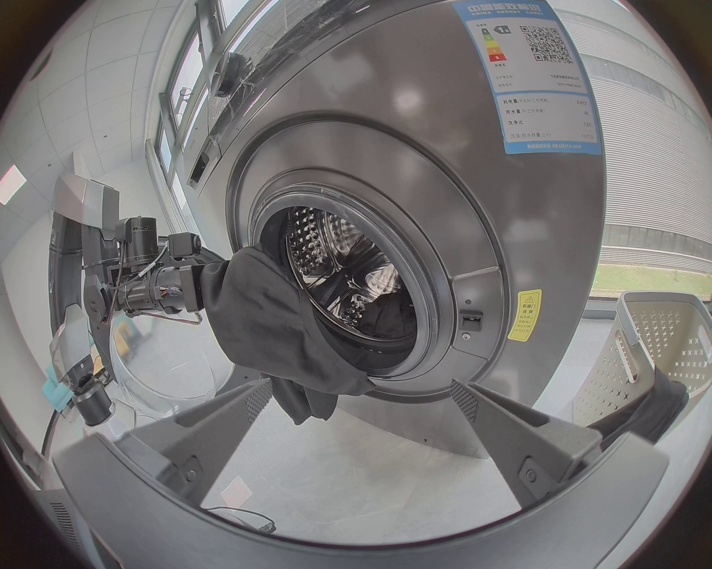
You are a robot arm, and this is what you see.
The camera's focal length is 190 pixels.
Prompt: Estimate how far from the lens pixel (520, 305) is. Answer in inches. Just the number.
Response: 5

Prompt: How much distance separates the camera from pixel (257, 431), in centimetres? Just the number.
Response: 55

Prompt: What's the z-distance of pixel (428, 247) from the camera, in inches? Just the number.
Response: 6

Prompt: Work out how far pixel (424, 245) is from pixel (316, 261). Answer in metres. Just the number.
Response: 0.48

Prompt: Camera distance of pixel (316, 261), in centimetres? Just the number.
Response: 60

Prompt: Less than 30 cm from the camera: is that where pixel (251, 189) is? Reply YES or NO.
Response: YES

